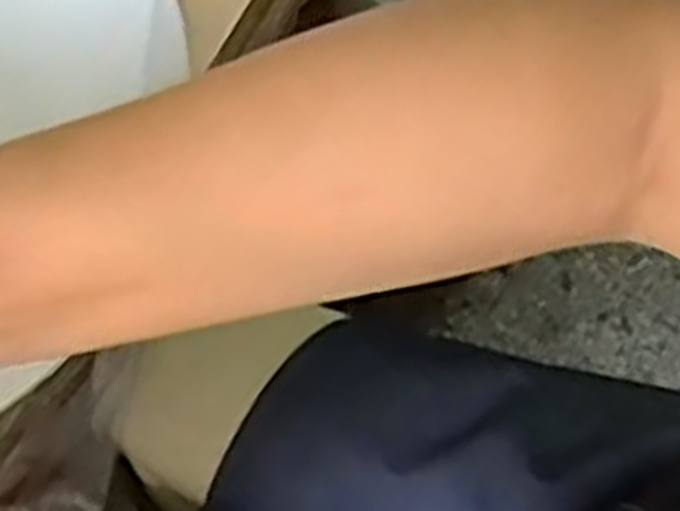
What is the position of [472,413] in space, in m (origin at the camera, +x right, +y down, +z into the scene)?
(0.064, 0.076, 0.563)

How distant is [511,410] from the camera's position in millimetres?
560

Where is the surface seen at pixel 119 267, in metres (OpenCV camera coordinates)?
(-0.053, 0.003, 0.285)

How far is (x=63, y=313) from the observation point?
28.9cm

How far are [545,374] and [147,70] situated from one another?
26.0cm

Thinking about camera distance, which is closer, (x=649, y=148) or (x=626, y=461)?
(x=649, y=148)

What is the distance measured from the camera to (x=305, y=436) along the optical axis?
57.3cm

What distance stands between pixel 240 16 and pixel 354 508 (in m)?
0.241

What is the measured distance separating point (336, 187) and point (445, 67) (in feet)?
0.136

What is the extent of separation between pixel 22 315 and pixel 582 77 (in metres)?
0.152

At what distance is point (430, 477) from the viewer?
1.814 ft

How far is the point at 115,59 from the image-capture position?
44.7cm

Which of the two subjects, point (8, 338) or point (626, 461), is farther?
point (626, 461)

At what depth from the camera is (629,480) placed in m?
0.535

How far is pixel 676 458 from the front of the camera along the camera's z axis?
0.536 m

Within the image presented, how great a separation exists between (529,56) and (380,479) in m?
0.306

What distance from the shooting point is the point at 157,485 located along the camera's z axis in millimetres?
628

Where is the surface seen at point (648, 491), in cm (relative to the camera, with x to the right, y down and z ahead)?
(14.0, 10.7, 52.9)

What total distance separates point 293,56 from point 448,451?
305 mm

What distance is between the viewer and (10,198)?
0.899ft
